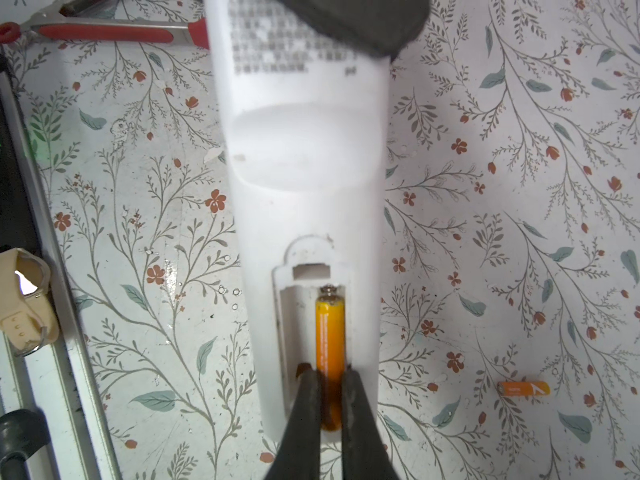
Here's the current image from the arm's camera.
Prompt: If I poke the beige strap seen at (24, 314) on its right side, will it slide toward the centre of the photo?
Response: no

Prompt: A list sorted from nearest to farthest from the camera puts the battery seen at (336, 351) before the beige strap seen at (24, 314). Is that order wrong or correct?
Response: correct

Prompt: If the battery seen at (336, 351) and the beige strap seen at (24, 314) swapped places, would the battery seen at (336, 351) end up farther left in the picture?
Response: yes

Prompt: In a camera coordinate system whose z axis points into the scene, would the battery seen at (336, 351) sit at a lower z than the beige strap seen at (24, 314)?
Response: yes

